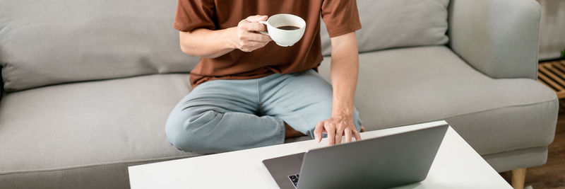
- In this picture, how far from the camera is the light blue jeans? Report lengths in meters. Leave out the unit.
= 2.55
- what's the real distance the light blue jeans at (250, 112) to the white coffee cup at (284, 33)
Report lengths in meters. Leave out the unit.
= 0.58
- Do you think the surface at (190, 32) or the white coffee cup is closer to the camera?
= white coffee cup
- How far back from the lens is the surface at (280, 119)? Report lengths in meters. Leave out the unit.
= 2.49
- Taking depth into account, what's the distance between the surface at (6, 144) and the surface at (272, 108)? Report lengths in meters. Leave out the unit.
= 0.85
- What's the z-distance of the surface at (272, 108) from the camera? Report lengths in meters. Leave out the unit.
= 2.55
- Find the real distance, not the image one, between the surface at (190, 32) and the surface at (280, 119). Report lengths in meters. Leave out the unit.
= 0.40
